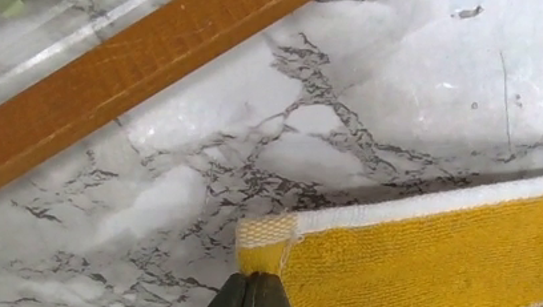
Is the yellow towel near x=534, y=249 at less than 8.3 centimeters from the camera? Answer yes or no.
No.
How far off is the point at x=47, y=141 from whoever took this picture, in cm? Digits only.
16
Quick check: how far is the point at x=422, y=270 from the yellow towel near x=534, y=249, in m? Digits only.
0.04
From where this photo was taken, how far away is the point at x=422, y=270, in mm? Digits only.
195
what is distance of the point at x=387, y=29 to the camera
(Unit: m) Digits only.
0.20
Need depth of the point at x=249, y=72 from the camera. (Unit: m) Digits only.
0.19
